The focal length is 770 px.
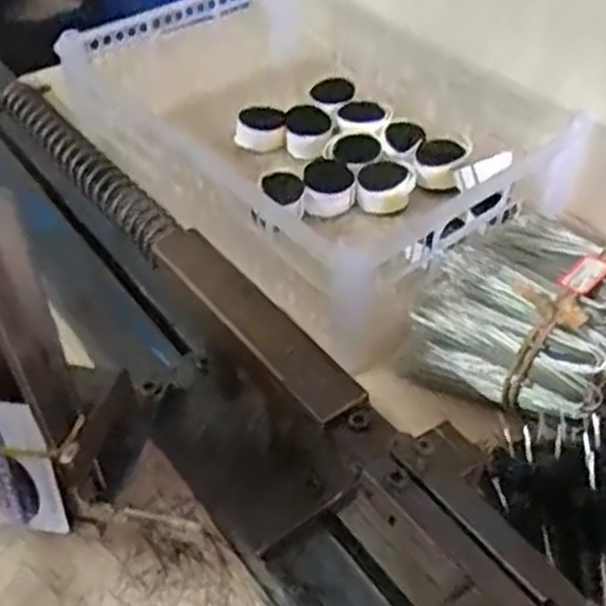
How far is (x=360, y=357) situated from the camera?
0.590 m

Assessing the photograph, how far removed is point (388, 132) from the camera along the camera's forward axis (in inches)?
29.09

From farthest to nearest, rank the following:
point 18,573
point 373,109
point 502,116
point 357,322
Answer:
point 373,109 > point 502,116 > point 357,322 > point 18,573

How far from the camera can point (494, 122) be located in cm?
69.3

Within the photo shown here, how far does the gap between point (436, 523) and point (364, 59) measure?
1.848 feet

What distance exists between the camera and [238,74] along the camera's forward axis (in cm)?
83.0

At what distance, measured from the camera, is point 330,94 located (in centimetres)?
77.8

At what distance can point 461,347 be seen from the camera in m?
0.551

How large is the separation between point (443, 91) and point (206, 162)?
0.238 meters

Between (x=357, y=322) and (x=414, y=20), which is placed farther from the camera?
(x=414, y=20)

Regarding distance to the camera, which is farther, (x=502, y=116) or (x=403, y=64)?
(x=403, y=64)

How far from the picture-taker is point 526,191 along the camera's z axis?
624 mm

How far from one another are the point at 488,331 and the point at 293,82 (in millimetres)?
411

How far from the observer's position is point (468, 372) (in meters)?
0.539

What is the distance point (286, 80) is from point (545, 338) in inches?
17.75

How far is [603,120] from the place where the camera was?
0.619 metres

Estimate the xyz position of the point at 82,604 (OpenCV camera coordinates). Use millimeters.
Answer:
(-134, 183, 463)

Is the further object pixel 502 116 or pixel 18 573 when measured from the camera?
pixel 502 116

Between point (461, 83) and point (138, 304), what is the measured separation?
0.367 m

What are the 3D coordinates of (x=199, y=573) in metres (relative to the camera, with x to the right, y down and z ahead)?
(-0.064, 0.168, 0.473)

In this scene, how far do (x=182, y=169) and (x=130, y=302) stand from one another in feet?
0.375

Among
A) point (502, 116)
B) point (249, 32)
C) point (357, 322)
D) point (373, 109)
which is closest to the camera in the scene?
point (357, 322)

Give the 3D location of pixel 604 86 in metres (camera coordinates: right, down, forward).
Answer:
(0.239, -0.171, 0.605)
